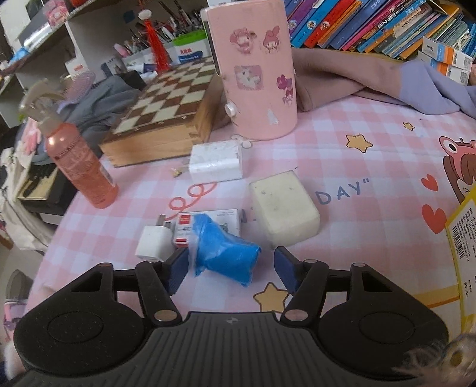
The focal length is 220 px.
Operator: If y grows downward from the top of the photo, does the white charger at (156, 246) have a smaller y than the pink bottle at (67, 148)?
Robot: no
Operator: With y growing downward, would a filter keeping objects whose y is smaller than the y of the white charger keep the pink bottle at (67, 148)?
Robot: yes
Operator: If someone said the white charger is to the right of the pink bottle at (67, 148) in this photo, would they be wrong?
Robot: no
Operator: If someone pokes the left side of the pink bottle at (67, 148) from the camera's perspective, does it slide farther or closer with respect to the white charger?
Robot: closer
